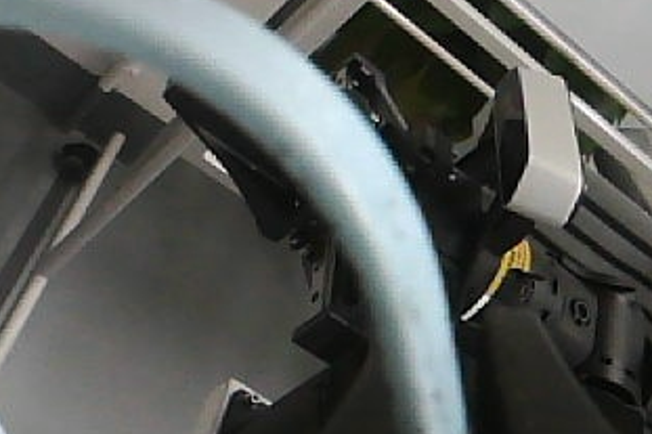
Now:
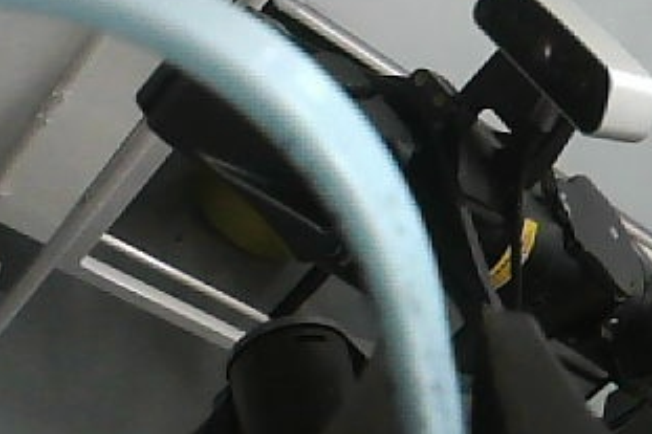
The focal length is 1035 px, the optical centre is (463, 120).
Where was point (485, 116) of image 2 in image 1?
moved
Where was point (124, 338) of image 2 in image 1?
[230, 221]
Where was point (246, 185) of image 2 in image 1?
moved
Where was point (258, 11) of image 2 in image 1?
out of view
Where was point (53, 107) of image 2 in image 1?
out of view
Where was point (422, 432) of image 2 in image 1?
on the gripper
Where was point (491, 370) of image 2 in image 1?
on the gripper
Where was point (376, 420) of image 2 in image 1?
on the gripper
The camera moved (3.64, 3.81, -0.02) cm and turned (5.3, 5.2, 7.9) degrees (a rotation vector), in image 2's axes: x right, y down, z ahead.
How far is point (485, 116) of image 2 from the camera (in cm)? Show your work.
In image 1: it moved, so can't triangulate
Depth ≈ 39.2 cm
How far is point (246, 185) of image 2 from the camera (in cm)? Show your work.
In image 1: it moved, so can't triangulate
Depth ≈ 32.7 cm
